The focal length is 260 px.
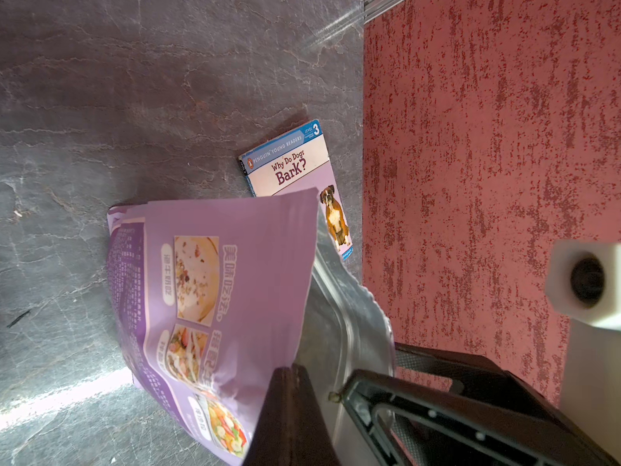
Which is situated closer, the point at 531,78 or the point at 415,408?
the point at 415,408

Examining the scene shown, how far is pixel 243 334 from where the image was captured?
0.346ft

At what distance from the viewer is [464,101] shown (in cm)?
49.3

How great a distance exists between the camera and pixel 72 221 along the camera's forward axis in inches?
8.07

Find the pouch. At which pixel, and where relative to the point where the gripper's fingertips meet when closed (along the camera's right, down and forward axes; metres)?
(242,275), offset (-0.022, -0.033, 0.016)

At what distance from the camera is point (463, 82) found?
492 millimetres

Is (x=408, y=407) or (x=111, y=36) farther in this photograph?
(x=111, y=36)

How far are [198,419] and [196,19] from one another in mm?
355

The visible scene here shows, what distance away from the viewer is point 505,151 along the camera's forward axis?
45.8cm

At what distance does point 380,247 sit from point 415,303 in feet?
0.415

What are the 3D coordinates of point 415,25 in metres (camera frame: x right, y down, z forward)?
(0.206, -0.388, 0.541)

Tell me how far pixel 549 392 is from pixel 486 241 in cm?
22.6

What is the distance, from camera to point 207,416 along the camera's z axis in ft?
0.434

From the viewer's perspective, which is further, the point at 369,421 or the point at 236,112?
the point at 236,112

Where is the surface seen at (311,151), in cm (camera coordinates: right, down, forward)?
(0.0, -11.7, 40.2)

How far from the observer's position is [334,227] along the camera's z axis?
453 mm

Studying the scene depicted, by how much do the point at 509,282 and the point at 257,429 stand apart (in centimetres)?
51.9

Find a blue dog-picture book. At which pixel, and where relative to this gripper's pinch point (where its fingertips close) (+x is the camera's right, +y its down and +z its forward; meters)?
[296, 161], offset (-0.015, -0.149, 0.291)

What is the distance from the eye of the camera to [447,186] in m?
0.513
